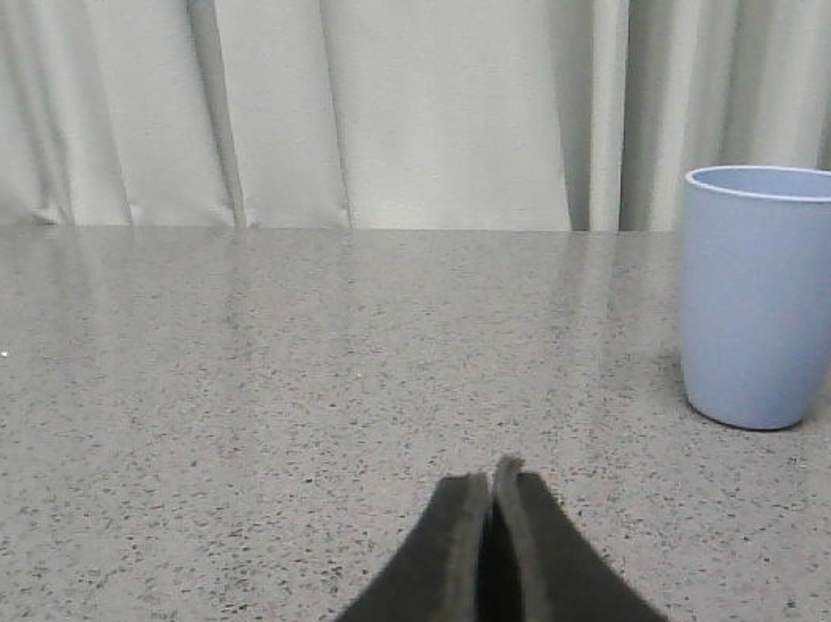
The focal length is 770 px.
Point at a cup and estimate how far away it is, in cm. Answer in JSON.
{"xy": [777, 236], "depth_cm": 29.9}
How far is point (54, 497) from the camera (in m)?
0.284
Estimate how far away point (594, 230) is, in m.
0.702
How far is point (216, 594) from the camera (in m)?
0.238
